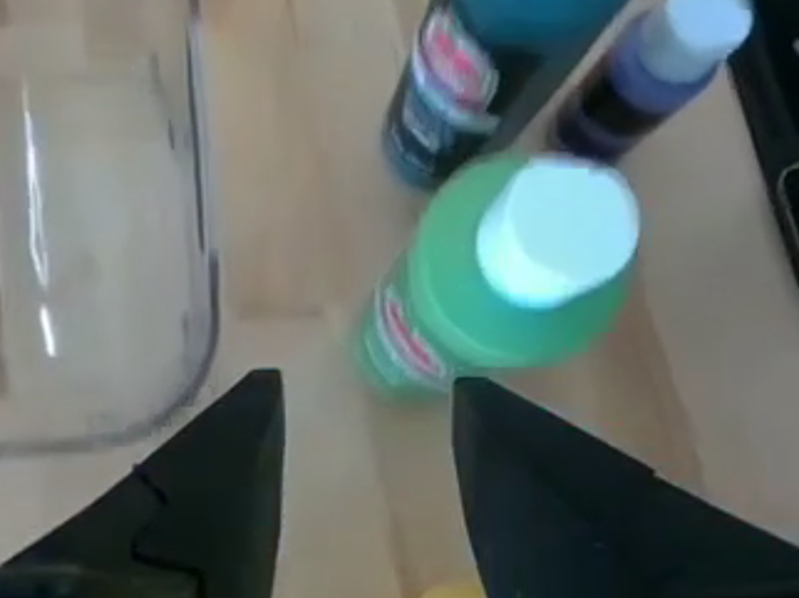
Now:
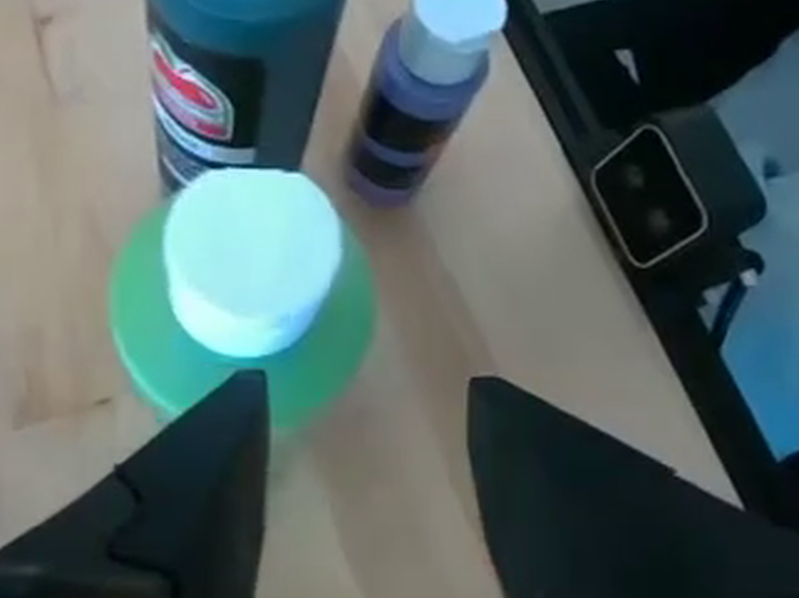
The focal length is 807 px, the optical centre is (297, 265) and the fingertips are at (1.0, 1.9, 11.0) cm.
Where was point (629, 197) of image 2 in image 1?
out of view
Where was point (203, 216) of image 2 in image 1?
[535, 199]
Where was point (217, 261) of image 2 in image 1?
[542, 235]
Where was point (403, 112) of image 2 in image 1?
[624, 100]
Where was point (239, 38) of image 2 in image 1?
[528, 36]
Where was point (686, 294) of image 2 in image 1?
out of view
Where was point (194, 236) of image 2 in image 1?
[527, 214]
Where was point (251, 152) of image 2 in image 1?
[496, 120]
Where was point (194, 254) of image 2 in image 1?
[528, 224]
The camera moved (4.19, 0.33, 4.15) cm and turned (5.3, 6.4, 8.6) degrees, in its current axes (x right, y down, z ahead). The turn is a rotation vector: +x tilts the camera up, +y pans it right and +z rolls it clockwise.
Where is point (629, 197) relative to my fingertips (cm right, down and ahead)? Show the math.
In image 1: out of view, so can't triangulate
Depth by eye ~ 29.1 cm
Right of the camera = (x - centre x) * depth / focal length = (629 - 297) * 29.1 / 807 = 12.0 cm
Down from the camera = (y - centre y) * depth / focal length = (197 - 265) * 29.1 / 807 = -2.5 cm
Offset = (right, down, depth) - fingertips = (12.0, -2.5, 29.1) - (1.0, 1.9, 11.0) = (11.0, -4.4, 18.1) cm
Would the fingertips close on that exact spot? no
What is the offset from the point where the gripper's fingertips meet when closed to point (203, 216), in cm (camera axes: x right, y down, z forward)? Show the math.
In image 1: (535, 199)
Lens distortion: small
Corrected for the turn = (535, 199) rotated by (-5.3, -6.4, -8.6) degrees = (433, 247)
Disparity in x = 433 - 203 = 230 px
Pixels from centre = 433 - 297 = 136 px
Depth = (focal length * move right - pixels from centre * move ahead) / disparity = (807 * 4.19 - 136 * 4.15) / 230 = (3381.33 - 564.4) / 230 = 2816.93 / 230 = 12.2 cm
Right of the camera = (x - centre x) * depth / focal length = (203 - 297) * 12.2 / 807 = -1.4 cm
Down from the camera = (y - centre y) * depth / focal length = (216 - 265) * 12.2 / 807 = -0.7 cm
Offset = (right, down, depth) - fingertips = (-1.4, -0.7, 12.2) - (1.0, 1.9, 11.0) = (-2.4, -2.6, 1.2) cm
Would the fingertips close on that exact spot? no
